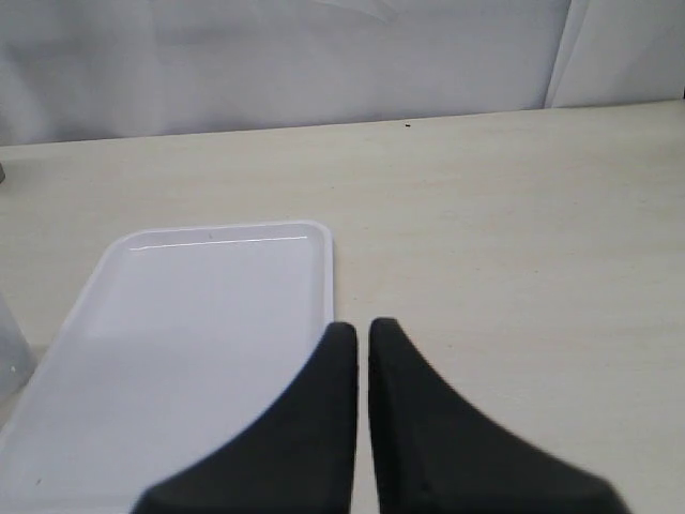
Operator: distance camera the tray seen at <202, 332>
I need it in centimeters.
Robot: Close to 38.5 centimeters.
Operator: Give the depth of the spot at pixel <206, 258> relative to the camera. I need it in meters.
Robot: I'd estimate 0.460 meters.
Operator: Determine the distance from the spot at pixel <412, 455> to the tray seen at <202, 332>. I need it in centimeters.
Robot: Best guess: 34.3 centimeters.
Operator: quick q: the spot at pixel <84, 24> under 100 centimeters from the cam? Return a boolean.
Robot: True
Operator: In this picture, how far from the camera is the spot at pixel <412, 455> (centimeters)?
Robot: Somewhere near 6.3 centimeters.
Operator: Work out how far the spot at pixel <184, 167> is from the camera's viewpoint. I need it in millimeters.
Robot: I'd estimate 613 millimeters.
